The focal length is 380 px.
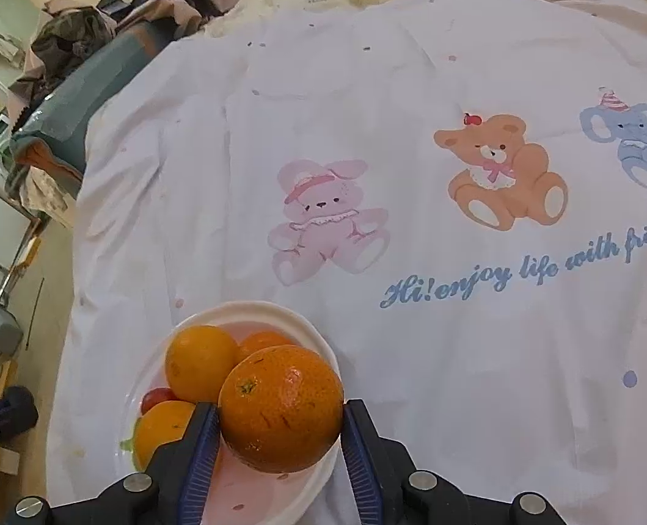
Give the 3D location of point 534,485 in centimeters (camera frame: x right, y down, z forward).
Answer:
(12.4, 11.8, 16.1)

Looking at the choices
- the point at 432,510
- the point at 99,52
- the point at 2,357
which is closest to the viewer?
the point at 432,510

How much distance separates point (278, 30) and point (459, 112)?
1.256ft

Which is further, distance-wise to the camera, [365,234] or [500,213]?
[365,234]

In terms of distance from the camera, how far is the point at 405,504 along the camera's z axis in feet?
0.224

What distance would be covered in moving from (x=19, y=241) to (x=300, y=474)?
2.771 metres

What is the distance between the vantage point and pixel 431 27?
47.0 cm

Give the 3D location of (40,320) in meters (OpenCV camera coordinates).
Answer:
(-1.342, 0.232, 1.411)

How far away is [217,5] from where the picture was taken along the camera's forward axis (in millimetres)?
1014

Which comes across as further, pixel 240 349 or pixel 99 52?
pixel 99 52

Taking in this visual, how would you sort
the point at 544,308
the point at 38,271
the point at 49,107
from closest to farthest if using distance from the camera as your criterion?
1. the point at 544,308
2. the point at 49,107
3. the point at 38,271

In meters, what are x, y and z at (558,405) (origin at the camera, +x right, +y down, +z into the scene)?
(0.143, 0.078, 0.182)

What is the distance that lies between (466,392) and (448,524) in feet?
0.541

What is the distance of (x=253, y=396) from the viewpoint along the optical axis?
0.349 ft

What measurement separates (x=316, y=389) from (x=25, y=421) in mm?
205

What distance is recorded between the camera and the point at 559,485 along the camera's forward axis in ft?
0.503

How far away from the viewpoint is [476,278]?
24.7 cm

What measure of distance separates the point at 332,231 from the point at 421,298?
105 millimetres

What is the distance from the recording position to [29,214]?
6.905 feet

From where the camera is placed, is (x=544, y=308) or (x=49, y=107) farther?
(x=49, y=107)

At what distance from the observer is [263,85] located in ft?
1.543

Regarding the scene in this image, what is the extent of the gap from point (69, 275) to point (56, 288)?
0.113 metres

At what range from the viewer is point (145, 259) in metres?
0.379
